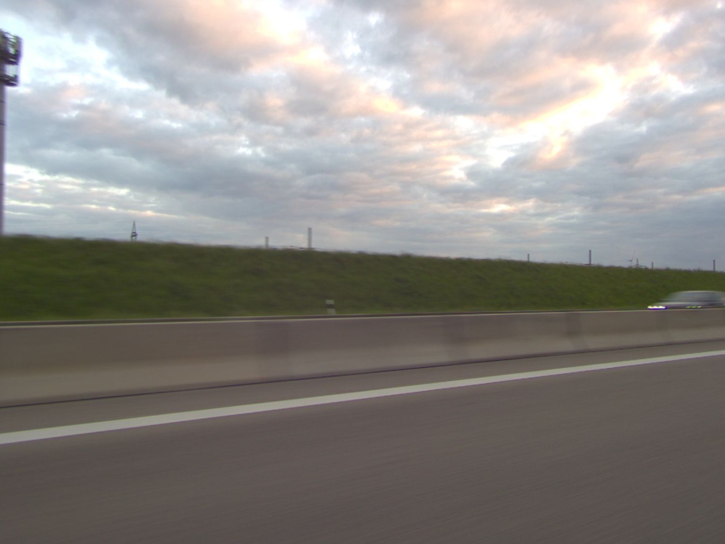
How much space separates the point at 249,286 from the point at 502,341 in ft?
75.1

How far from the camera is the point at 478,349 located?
9.28 m

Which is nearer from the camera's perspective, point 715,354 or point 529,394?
point 529,394

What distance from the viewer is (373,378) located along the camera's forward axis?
747 centimetres

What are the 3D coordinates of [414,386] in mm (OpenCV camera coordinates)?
(714, 1542, 7090)

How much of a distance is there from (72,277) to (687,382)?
26763 mm

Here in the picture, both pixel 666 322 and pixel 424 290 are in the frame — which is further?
pixel 424 290

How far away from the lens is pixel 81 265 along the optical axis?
88.3ft

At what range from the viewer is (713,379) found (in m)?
8.62

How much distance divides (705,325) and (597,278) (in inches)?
1708

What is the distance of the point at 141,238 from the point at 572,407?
31592 mm

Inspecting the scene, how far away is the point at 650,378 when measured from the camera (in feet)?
27.4

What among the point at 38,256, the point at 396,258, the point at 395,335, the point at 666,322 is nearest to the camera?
the point at 395,335

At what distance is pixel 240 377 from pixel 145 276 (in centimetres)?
2394

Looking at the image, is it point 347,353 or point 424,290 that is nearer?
point 347,353

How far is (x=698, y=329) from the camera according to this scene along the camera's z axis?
1392 cm

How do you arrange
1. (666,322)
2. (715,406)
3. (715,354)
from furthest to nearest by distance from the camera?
(666,322), (715,354), (715,406)

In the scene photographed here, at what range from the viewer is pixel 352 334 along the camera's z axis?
25.7 feet

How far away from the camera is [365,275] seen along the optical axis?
37.2 m

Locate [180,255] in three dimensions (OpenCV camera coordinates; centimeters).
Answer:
(-1148, -98, 3106)

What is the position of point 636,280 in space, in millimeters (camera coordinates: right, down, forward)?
(30695, 901, 58793)

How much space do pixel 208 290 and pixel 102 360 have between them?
2383cm

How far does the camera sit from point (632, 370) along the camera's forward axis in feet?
29.7
